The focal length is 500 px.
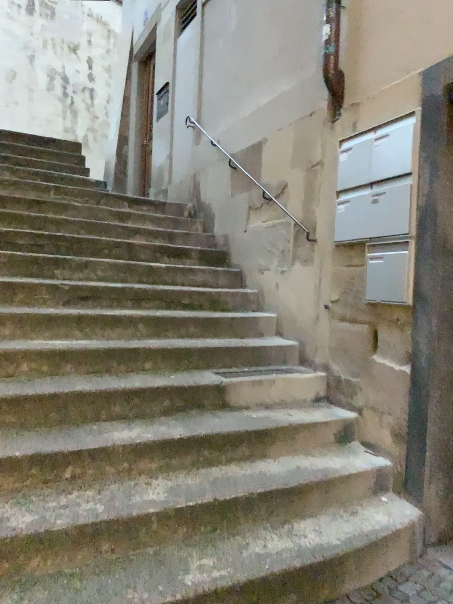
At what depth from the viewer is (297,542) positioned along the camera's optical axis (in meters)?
2.01

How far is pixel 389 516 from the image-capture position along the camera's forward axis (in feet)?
7.42

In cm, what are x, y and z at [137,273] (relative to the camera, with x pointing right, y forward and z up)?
(-66, 373, 16)

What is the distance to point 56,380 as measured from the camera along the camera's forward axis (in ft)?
8.03

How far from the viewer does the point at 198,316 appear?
339 cm

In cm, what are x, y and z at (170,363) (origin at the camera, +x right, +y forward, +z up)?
(-31, 284, -38)

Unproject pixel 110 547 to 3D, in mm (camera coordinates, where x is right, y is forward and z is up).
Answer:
(-413, 1815, -907)

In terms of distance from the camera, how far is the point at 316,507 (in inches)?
88.7

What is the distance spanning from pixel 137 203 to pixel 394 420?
3.34 m

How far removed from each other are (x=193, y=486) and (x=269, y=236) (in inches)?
85.5

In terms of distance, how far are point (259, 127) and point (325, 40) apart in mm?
933

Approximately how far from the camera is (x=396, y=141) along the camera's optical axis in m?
2.56

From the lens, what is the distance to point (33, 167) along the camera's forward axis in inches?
191

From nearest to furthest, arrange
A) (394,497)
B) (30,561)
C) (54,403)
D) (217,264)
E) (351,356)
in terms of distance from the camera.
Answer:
1. (30,561)
2. (54,403)
3. (394,497)
4. (351,356)
5. (217,264)

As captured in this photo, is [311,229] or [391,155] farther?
[311,229]

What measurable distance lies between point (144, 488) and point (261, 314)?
1826mm

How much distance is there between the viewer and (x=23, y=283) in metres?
3.20

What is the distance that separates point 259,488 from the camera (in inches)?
85.8

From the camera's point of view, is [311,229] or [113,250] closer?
[311,229]

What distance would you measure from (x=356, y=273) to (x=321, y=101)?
1195 millimetres

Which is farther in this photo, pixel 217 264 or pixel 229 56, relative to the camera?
pixel 229 56

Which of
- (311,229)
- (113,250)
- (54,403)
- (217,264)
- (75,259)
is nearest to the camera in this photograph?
(54,403)

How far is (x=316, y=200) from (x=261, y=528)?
6.61 ft
